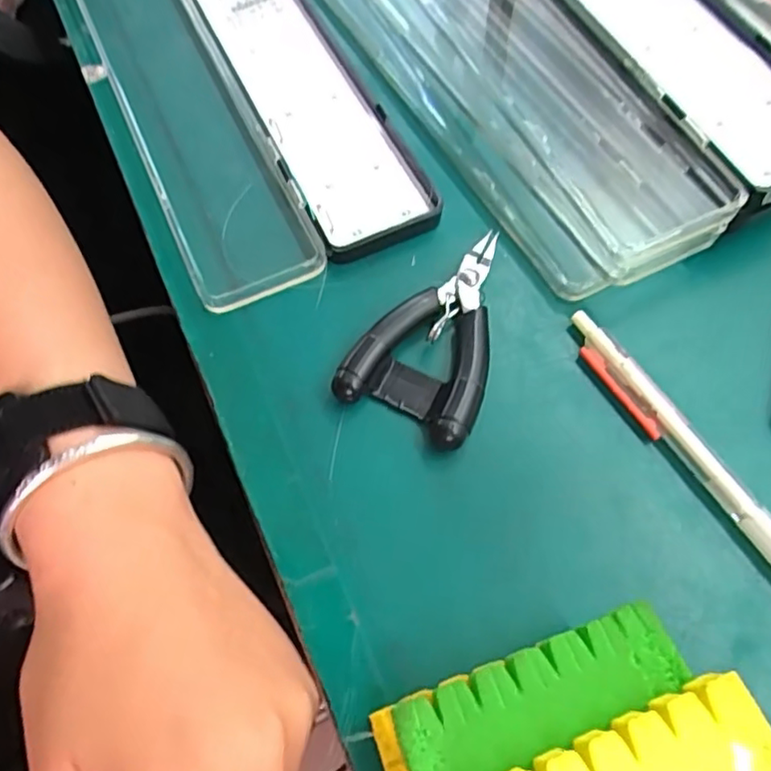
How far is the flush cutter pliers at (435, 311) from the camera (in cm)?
25.4
